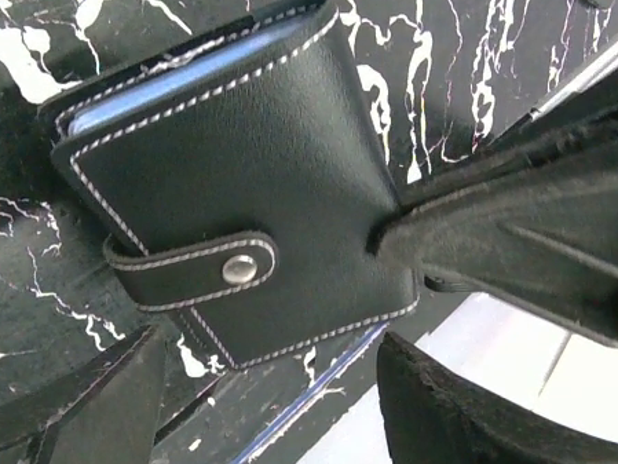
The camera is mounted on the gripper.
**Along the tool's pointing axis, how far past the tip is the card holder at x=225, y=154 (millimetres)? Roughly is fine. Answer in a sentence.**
The approach-axis offset between the TCP and the card holder at x=225, y=154 is 25mm.

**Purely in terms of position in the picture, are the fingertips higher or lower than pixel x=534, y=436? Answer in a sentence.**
The fingertips are higher in the picture.

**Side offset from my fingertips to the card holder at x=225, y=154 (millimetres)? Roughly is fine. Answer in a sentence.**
I need to move sideways to line up with the card holder at x=225, y=154, and the move is 11mm left.

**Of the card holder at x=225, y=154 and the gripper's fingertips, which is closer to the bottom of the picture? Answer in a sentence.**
The gripper's fingertips are closer to the bottom edge than the card holder at x=225, y=154.

